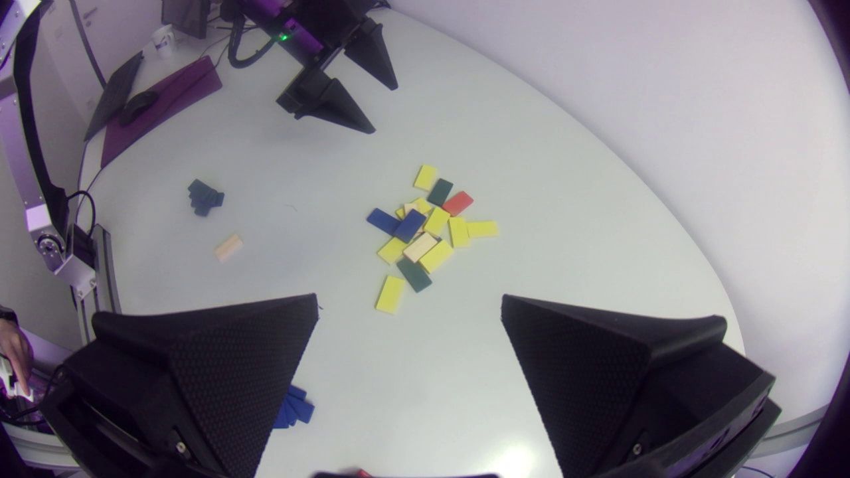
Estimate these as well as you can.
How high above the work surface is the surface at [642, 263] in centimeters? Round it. It's 0 cm up.
